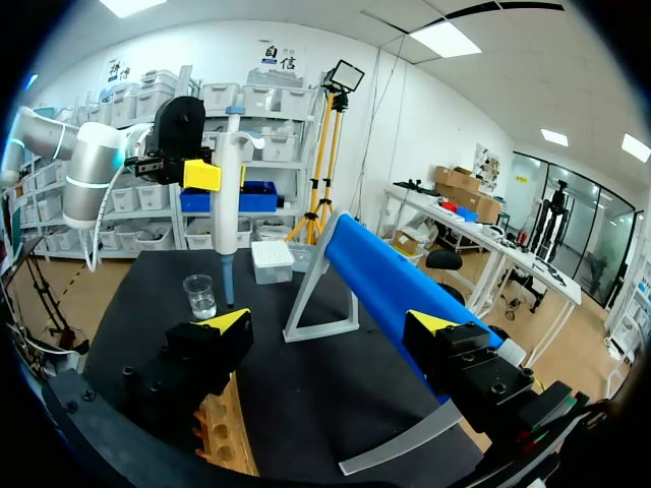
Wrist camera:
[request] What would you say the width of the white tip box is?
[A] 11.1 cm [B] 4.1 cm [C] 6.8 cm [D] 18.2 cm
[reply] A
